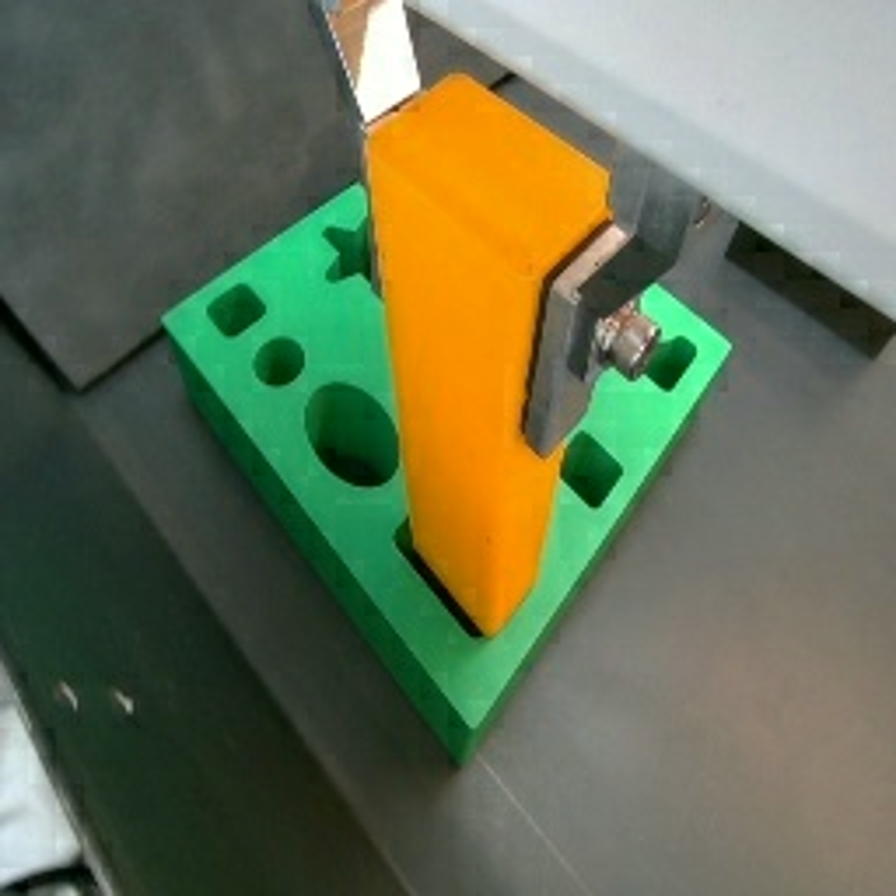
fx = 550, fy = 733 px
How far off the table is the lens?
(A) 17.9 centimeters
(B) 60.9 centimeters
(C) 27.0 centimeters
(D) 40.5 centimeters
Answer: (C)
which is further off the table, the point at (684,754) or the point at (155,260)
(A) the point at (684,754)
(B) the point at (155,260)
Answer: (B)
